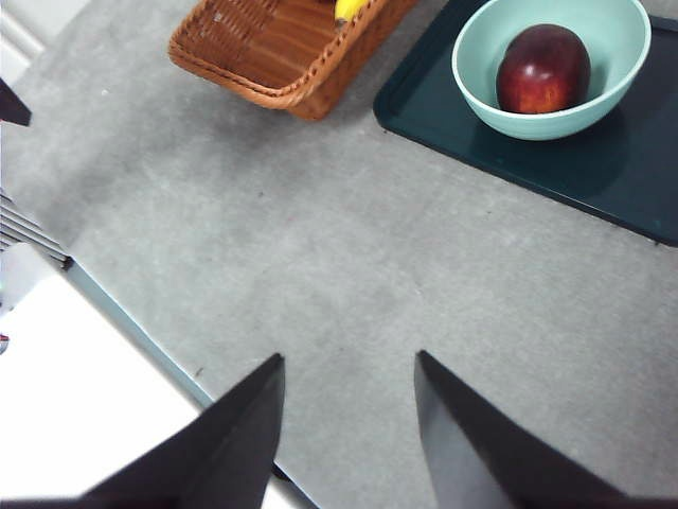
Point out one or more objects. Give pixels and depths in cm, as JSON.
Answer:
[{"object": "grey table", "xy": [319, 266], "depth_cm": 36.8}, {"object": "plum", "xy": [542, 69], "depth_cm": 30.3}]

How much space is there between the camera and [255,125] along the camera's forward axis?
0.459 m

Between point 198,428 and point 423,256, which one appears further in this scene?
point 423,256

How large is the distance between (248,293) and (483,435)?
12.50 inches

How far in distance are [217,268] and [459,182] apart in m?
0.209

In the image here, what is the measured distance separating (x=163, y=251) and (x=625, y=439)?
0.375m

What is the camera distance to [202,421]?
0.088 metres

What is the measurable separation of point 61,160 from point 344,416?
44.7cm

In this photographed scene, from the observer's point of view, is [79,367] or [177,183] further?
[177,183]

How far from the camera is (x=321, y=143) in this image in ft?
1.379

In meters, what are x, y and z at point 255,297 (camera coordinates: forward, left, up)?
(0.378, 0.073, -0.035)

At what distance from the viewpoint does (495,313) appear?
1.014 feet

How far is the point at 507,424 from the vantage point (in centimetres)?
8.5

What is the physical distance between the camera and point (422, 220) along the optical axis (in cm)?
35.5

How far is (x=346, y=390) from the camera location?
0.322m

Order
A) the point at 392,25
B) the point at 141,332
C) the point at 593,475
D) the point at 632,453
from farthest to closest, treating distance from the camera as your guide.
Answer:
the point at 392,25
the point at 141,332
the point at 632,453
the point at 593,475

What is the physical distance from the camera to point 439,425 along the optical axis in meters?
0.097

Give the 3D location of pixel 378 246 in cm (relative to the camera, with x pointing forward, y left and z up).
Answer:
(35.8, -2.3, 0.5)
